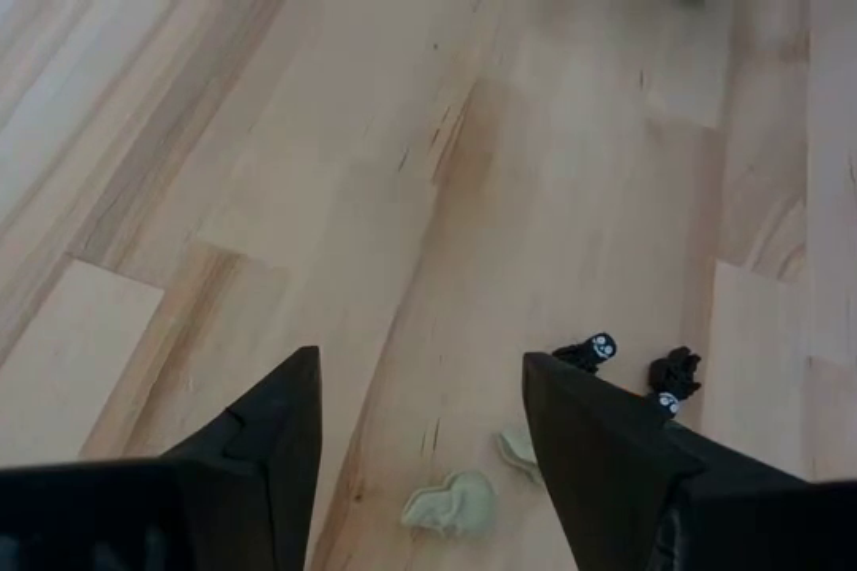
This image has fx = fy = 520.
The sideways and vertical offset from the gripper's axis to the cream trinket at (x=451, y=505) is 0.3 inches right and 3.3 inches down.
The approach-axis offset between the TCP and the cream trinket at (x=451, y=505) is 2.1 inches.
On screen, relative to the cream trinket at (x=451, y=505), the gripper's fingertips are higher.
